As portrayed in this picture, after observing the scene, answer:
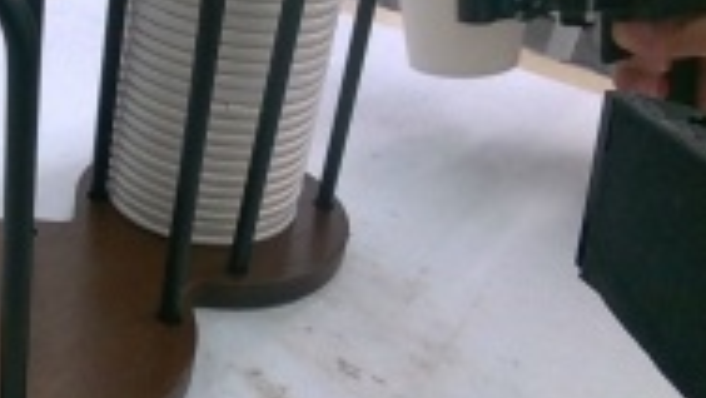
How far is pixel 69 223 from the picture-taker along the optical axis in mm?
277

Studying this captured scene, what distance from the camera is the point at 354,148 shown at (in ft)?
1.39

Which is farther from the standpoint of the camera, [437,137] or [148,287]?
[437,137]

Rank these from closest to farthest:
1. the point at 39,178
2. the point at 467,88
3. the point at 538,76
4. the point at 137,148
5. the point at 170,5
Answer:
the point at 170,5, the point at 137,148, the point at 39,178, the point at 467,88, the point at 538,76

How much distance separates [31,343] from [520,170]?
0.29 m

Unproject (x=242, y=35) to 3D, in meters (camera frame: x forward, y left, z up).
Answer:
(0.250, 0.035, 0.051)

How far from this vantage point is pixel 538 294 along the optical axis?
338 mm

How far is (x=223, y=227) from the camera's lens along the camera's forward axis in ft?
0.92

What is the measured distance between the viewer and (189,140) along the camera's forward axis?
0.721ft

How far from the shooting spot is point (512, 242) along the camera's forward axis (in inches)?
14.63

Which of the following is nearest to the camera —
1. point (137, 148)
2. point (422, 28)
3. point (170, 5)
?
point (170, 5)

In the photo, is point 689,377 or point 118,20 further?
point 118,20

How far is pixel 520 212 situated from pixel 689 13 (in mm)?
112

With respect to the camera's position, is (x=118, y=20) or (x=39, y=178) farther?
(x=39, y=178)

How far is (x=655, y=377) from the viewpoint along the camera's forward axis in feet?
1.00

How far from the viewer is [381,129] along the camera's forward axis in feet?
1.50

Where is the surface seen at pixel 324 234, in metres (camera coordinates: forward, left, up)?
(0.315, 0.012, -0.013)

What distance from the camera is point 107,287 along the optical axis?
9.94 inches

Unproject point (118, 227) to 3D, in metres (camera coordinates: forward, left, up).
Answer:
(0.283, 0.084, -0.010)

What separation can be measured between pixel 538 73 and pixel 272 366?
0.42 m

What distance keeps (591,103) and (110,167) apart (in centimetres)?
38.3

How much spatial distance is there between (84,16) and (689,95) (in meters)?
0.36

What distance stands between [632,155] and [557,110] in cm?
46.0
